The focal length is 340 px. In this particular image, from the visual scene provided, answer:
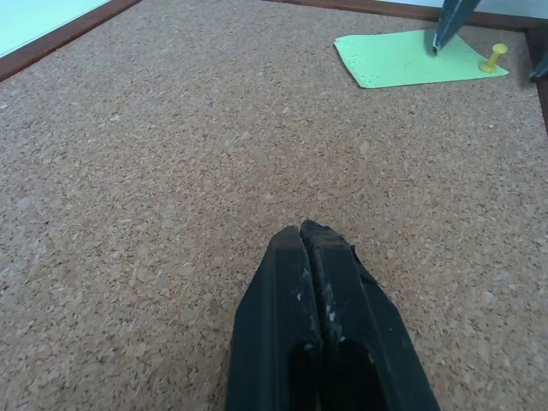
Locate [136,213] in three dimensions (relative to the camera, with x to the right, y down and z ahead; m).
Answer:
(-0.047, 0.002, 0.115)

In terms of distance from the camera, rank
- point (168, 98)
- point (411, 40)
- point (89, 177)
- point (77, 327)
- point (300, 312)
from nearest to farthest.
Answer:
point (300, 312) < point (77, 327) < point (89, 177) < point (168, 98) < point (411, 40)

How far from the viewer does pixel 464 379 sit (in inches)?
3.16

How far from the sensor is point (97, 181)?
0.125 meters

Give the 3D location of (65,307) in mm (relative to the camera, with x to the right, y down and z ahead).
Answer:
(-59, 28, 93)

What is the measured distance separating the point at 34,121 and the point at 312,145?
12.6 centimetres

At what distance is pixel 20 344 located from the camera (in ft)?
0.285

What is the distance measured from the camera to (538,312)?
0.298ft

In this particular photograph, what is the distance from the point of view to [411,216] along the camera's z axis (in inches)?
4.45

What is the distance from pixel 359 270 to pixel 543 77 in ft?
0.548

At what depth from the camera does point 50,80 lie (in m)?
0.174

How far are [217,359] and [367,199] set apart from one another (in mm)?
71

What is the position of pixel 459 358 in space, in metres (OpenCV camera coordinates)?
(0.046, 0.038, 0.083)

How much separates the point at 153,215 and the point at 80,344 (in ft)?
0.145

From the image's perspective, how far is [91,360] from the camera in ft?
0.277

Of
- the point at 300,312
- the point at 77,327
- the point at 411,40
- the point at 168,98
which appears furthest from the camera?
the point at 411,40

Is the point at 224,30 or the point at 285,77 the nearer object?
the point at 285,77

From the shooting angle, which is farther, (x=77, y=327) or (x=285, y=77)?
(x=285, y=77)

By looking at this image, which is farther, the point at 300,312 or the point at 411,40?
the point at 411,40

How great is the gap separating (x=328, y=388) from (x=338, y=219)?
0.059 metres

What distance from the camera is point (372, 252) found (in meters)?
0.104

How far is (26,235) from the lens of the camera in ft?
0.359

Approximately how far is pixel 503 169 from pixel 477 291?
0.192 ft
